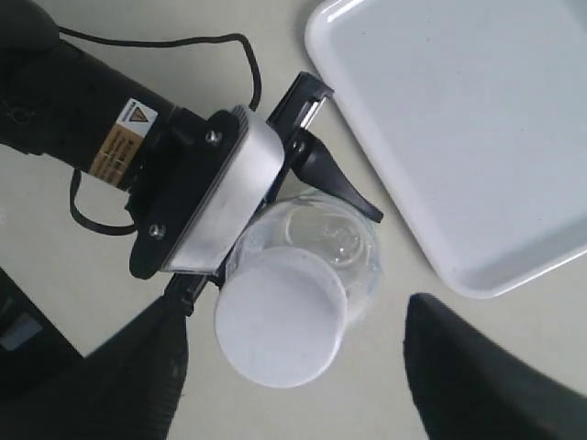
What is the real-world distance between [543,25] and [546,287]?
0.19 m

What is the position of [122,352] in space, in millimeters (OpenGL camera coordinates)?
(-32, -28, -87)

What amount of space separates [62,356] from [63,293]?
0.185 ft

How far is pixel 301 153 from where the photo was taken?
0.842 feet

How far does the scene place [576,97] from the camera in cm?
32.8

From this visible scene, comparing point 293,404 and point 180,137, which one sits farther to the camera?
point 293,404

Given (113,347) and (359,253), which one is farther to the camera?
(359,253)

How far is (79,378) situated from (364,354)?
302 mm

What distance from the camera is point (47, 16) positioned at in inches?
8.50

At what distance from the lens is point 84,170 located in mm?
232

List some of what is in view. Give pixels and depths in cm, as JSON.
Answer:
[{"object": "tray", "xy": [459, 119], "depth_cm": 34.3}, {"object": "cap", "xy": [279, 316], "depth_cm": 13.4}]

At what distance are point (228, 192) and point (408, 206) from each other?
0.20 m

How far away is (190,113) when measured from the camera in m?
0.23

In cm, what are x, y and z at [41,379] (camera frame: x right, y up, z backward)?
(-23.8, -16.8, -43.4)

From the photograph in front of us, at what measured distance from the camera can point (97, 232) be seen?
39.6cm

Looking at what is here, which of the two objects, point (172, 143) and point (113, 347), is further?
point (172, 143)

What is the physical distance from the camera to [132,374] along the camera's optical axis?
84 mm

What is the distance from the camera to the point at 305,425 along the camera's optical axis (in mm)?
359
